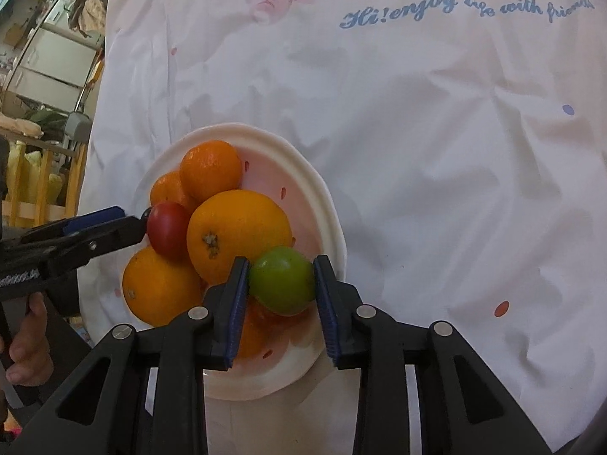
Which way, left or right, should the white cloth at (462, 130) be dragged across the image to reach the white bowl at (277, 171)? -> Left
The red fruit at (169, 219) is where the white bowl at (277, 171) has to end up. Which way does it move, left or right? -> Left
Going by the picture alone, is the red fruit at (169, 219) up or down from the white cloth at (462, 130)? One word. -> Down
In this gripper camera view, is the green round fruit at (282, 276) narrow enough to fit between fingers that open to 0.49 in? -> No
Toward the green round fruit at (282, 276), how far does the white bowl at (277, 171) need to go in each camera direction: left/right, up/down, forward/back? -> Right by 0.1 in, down by 2.0 in and back by 2.2 in
